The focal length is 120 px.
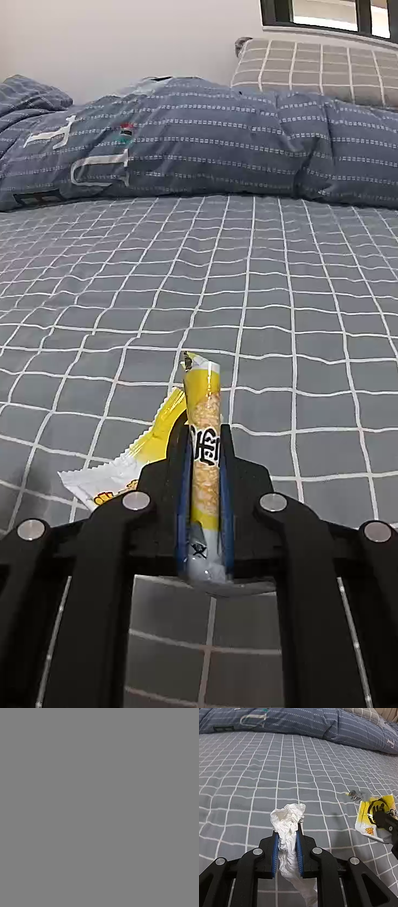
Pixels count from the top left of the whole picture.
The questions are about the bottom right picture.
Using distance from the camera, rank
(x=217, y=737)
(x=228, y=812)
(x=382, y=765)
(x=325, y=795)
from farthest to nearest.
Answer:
(x=382, y=765), (x=217, y=737), (x=325, y=795), (x=228, y=812)

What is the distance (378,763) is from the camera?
56.9cm

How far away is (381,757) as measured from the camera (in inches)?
26.99

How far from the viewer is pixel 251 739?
481 millimetres

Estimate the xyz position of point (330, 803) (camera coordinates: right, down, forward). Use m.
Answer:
(0.076, -0.010, 0.280)

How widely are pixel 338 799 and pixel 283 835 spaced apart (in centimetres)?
22.7

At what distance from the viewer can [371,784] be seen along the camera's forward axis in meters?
0.385

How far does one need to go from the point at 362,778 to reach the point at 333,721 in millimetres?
374

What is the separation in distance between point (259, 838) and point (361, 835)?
0.680ft

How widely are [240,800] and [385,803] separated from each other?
262 millimetres

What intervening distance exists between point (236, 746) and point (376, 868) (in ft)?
2.037

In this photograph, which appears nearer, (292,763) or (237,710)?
(292,763)

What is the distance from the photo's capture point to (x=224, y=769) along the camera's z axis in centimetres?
30.5

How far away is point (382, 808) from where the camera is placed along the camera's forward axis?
5.40 inches

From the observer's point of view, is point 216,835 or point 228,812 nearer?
point 216,835

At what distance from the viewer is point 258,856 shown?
70 millimetres

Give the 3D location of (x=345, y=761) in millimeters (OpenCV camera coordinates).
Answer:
(216, -202, 487)

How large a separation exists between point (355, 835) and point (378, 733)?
0.790 meters

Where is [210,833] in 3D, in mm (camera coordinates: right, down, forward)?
(-157, 50, 174)

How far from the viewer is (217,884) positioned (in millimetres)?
43

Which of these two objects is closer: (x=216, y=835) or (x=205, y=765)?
(x=216, y=835)

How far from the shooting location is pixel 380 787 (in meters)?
0.388

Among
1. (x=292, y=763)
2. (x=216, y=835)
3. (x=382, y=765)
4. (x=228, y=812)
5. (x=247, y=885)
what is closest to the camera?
(x=247, y=885)
